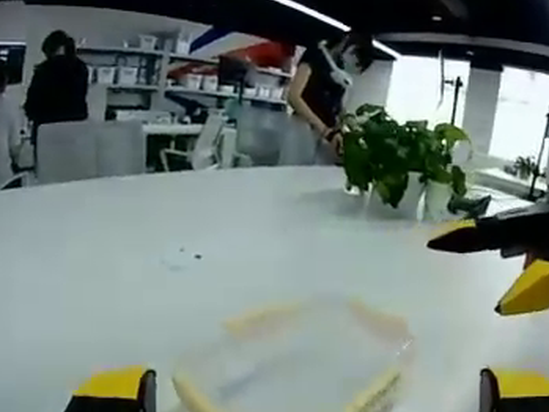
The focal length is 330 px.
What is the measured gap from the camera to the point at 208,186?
94.6cm

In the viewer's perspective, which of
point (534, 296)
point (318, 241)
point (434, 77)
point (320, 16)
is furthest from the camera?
point (434, 77)

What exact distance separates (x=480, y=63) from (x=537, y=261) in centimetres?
608.5

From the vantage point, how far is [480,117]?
15.439ft

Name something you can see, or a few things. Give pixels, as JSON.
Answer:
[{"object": "white counter", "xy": [29, 293]}]

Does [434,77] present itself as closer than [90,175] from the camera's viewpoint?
No

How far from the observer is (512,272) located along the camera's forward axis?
20.98 inches

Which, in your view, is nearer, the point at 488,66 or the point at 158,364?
the point at 158,364

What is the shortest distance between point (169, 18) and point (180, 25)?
25.4cm

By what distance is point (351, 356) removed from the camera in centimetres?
31.1

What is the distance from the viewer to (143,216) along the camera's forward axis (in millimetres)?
653

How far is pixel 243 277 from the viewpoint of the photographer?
46.0 centimetres

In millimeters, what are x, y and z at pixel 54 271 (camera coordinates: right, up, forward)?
(-322, -87, 396)

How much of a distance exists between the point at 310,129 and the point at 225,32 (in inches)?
188.21

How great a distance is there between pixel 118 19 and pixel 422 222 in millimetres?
5526

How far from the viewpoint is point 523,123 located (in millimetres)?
4153

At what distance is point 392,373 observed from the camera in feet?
0.646

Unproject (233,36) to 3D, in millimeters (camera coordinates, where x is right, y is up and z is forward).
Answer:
(-843, 3041, 5480)
